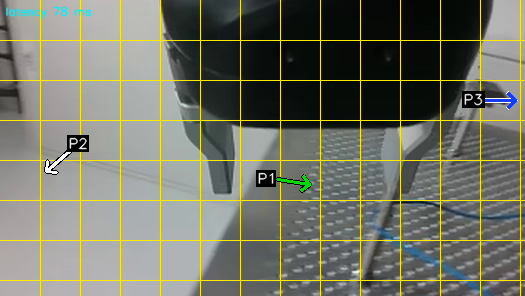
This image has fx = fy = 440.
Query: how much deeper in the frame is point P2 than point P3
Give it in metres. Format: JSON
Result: {"estimate_m": 0.41}
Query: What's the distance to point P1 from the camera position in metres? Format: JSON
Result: {"estimate_m": 0.51}
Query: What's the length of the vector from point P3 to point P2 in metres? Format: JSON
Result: {"estimate_m": 1.49}
